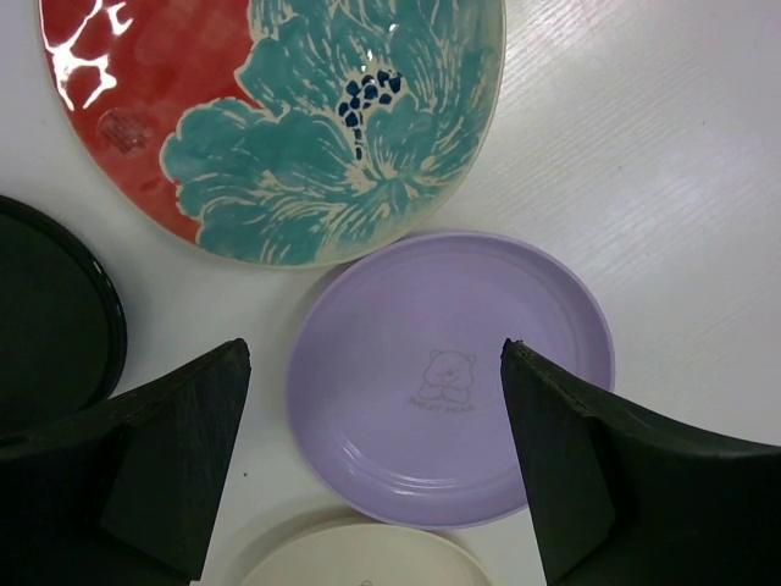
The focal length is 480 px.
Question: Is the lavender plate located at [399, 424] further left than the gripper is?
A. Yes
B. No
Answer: B. No

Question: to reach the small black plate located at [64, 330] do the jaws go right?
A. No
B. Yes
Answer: A. No

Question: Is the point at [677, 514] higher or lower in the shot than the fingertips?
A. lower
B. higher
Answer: A. lower

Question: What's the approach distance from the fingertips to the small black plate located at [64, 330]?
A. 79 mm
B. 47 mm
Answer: A. 79 mm

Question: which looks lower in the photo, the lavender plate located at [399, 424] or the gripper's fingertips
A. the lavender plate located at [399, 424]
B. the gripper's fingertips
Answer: A. the lavender plate located at [399, 424]

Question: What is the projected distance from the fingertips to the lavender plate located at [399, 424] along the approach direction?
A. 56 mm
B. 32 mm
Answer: A. 56 mm

